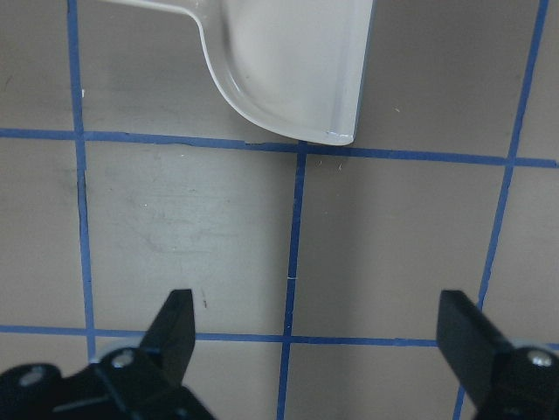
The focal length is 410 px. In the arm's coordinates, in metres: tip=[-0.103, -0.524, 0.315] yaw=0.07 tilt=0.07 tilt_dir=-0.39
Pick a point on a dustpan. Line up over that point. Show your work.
Dustpan: at (286, 59)
Going straight down, the gripper lands at: (285, 179)
Offset right in the image ≈ 0.003 m
Offset up in the image ≈ 0.126 m
Image right, in the arm's axes = (cos(yaw), sin(yaw)) = (cos(0.07), sin(0.07)) = (0.998, 0.070)
Image up, in the arm's axes = (-sin(yaw), cos(yaw)) = (-0.070, 0.998)
Move = offset right · image right + offset up · image up = 0.003 · (0.998, 0.070) + 0.126 · (-0.070, 0.998) = (-0.006, 0.126) m
Target = tip + move = (-0.103, -0.524) + (-0.006, 0.126) = (-0.109, -0.398) m
Distance to move = √((-0.006)² + 0.126²) = 0.126 m
Lined up to begin with (within 0.02 m)? 0.126 ≥ 0.02, so no
